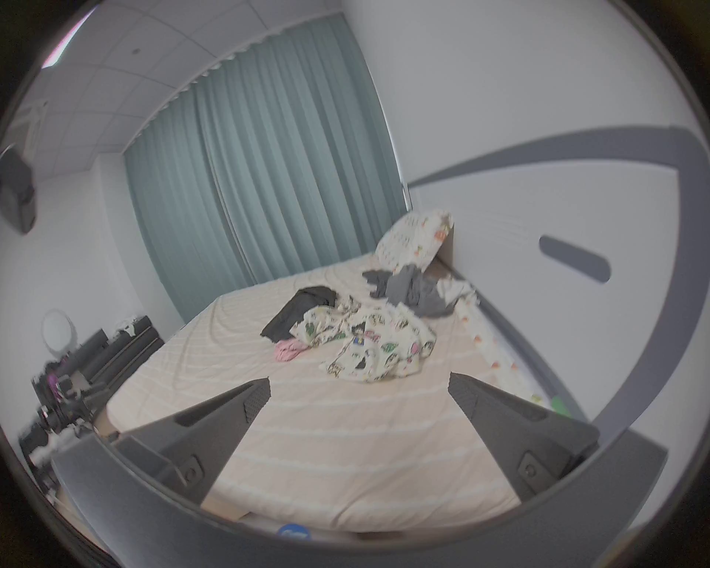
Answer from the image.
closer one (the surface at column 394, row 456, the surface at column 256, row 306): the surface at column 394, row 456
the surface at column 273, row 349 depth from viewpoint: 0.684 m
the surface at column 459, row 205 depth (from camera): 0.595 m
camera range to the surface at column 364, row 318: 0.627 m
